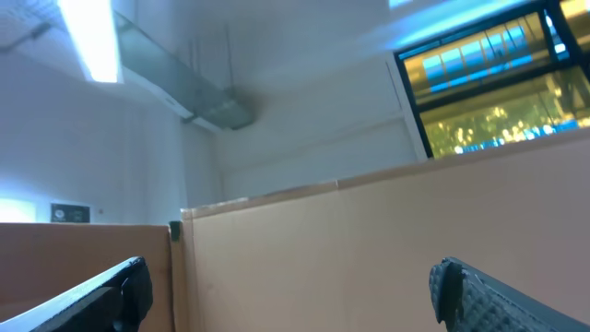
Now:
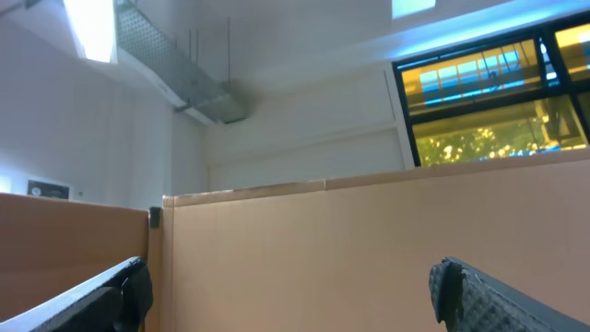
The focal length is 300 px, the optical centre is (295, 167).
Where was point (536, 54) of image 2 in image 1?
[541, 28]
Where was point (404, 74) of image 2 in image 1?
[406, 62]
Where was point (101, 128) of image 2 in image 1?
[114, 147]
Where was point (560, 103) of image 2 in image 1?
[572, 75]
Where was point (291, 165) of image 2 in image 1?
[302, 165]
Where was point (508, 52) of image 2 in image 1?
[512, 28]
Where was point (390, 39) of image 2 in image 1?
[389, 28]
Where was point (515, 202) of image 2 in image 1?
[530, 185]
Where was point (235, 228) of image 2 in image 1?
[253, 235]
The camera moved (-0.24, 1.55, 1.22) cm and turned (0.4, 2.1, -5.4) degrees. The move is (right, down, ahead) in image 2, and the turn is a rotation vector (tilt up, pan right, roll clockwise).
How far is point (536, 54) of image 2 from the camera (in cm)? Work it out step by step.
In image 1: (541, 28)
Lens distortion: small
Corrected for the turn = (541, 28) rotated by (-0.4, -2.1, 5.4) degrees = (534, 57)
Shift in y = 57 − 54 = 3 px, too small to triangulate
Depth ≈ 271.2 cm
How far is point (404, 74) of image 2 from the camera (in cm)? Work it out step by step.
In image 1: (406, 62)
Lens distortion: small
Corrected for the turn = (406, 62) rotated by (-0.4, -2.1, 5.4) degrees = (403, 76)
Shift in y = 76 − 74 = 2 px, too small to triangulate
Depth ≈ 302.9 cm
